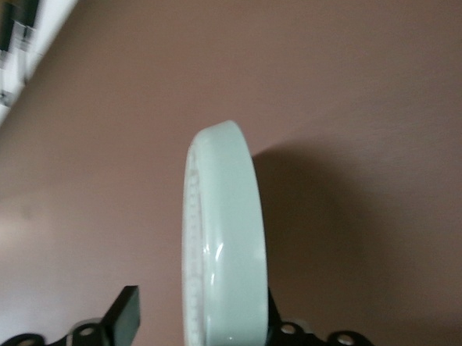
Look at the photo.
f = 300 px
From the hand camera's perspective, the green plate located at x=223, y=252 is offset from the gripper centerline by four centimetres up.
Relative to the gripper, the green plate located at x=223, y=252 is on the right.
